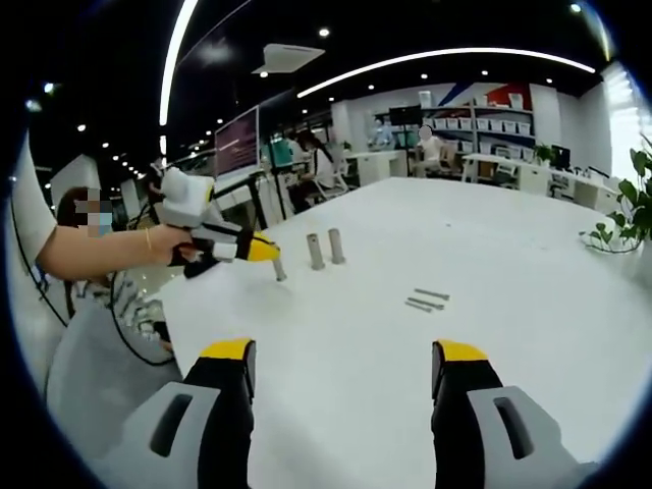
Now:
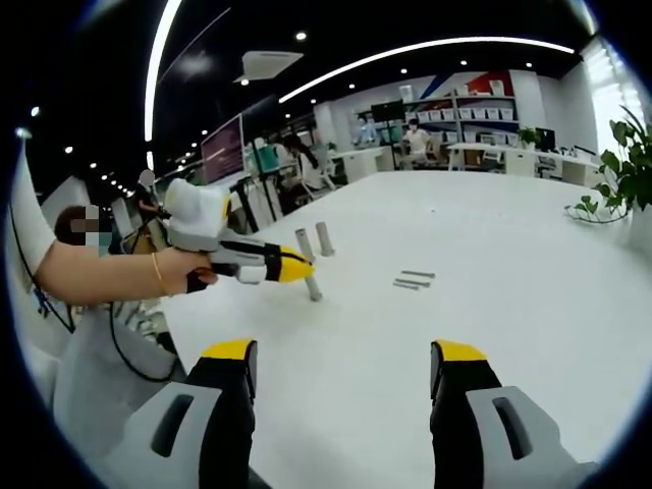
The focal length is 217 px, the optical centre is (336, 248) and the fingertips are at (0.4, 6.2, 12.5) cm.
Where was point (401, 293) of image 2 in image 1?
[414, 313]
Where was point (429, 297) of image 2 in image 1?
[442, 319]
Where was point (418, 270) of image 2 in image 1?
[431, 290]
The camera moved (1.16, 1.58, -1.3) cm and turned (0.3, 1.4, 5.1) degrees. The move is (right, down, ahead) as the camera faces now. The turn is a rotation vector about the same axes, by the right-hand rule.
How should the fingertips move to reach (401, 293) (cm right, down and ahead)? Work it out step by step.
Same point in image 1: (414, 313)
Lens distortion: too large to triangulate
Depth by eye ~ 27.8 cm
Right of the camera ~ 8.7 cm
Down from the camera ~ 5.9 cm
From the fingertips = (right, down, depth) - fingertips = (8.7, 5.9, 27.8) - (0.4, 6.2, 12.5) = (8.3, -0.3, 15.3) cm
If I closed now, would that point be between the fingertips? no
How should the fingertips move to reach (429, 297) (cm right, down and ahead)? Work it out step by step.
Same point in image 1: (442, 319)
Lens distortion: too large to triangulate
Depth by eye ~ 25.6 cm
Right of the camera ~ 11.9 cm
Down from the camera ~ 6.3 cm
From the fingertips = (right, down, depth) - fingertips = (11.9, 6.3, 25.6) - (0.4, 6.2, 12.5) = (11.5, 0.1, 13.1) cm
If I closed now, would that point be between the fingertips? no
